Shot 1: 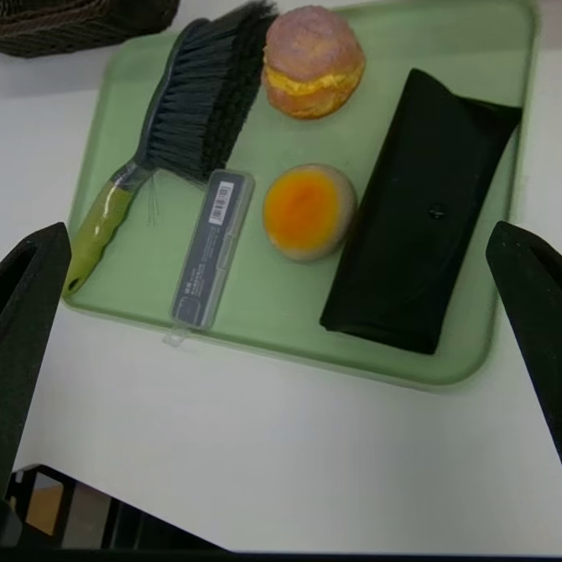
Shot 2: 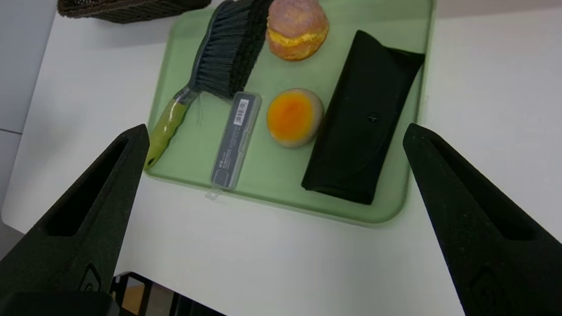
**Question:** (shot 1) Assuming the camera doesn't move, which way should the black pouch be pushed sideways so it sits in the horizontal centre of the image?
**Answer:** Left.

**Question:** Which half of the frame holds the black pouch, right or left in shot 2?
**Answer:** Right.

